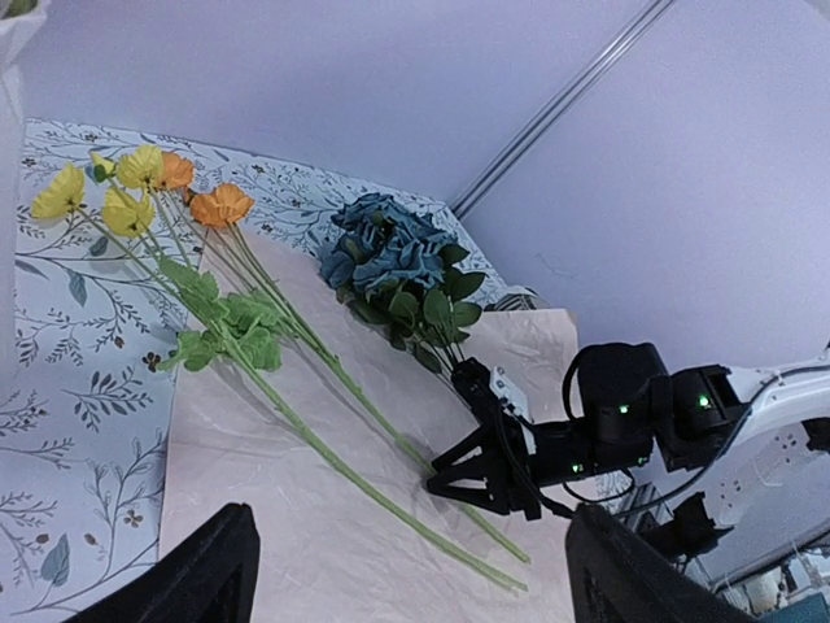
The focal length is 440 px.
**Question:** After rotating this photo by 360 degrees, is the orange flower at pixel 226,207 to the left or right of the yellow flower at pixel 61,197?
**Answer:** right

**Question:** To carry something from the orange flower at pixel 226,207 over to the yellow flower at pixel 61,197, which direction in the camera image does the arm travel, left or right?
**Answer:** left

